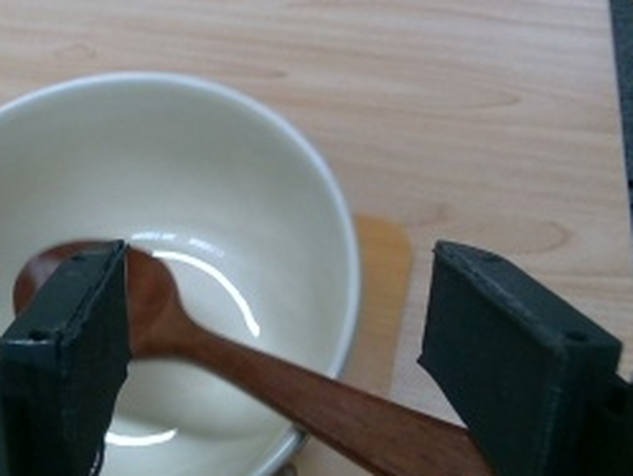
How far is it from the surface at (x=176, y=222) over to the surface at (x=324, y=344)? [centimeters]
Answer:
7.7 centimetres
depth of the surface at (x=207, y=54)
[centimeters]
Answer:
25.3 centimetres
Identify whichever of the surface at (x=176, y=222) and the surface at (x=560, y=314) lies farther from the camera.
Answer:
the surface at (x=176, y=222)
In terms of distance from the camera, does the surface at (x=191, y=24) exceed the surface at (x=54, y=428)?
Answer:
yes
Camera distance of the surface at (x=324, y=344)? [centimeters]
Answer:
12.8 centimetres
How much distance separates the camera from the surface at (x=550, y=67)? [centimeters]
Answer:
25.5 centimetres
